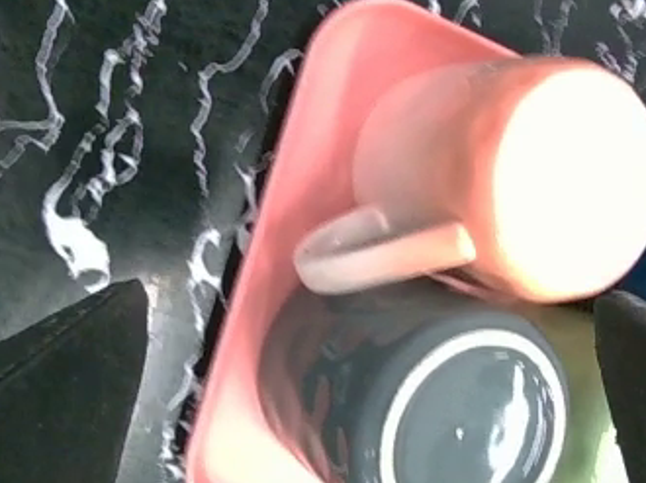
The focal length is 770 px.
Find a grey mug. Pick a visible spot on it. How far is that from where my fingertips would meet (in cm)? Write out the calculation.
Where the fingertips would meet: pixel (374, 303), depth ≈ 14.9 cm
Grey mug: pixel (449, 433), depth ≈ 23.7 cm
Forward = object depth − fingertip depth = 23.7 − 14.9 = 8.8 cm
Right of the fingertips ≈ 2.2 cm
Down from the fingertips ≈ 5.2 cm
Straight-line distance = √(forward² + right² + down²) = √(8.8² + 2.2² + 5.2²) = 10.5 cm
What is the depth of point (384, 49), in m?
0.31
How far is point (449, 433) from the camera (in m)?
0.24
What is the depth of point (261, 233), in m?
0.28
